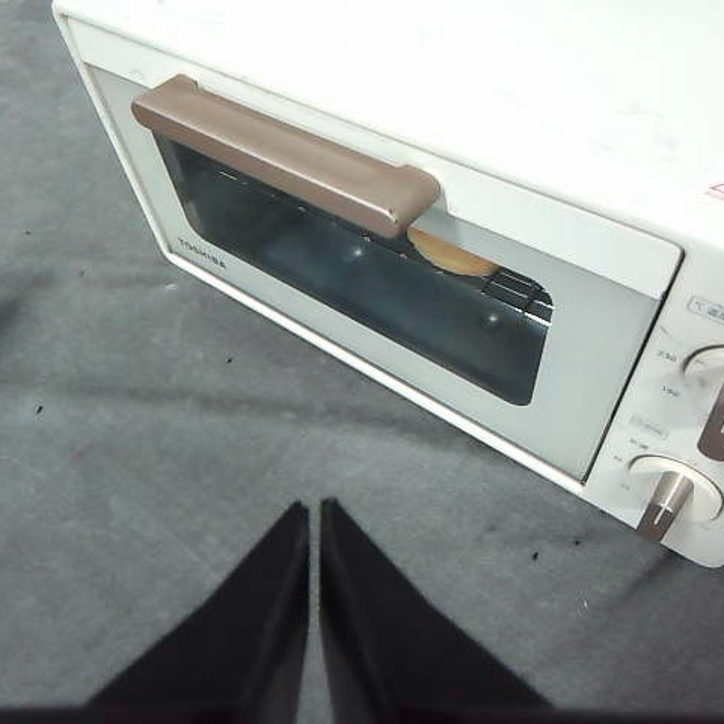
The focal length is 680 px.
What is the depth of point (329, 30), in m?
0.269
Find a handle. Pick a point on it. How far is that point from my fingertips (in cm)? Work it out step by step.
Where the fingertips would meet: pixel (316, 523), depth ≈ 12.3 cm
Handle: pixel (374, 195), depth ≈ 22.9 cm
Ahead = object depth − fingertip depth = 22.9 − 12.3 = 10.6 cm
Right of the fingertips ≈ 2.1 cm
Down from the fingertips ≈ -8.5 cm
Total distance = √(ahead² + right² + down²) = √(10.6² + 2.1² + (-8.5)²) = 13.7 cm
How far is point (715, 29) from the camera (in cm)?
23.5
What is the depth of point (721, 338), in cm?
20.5
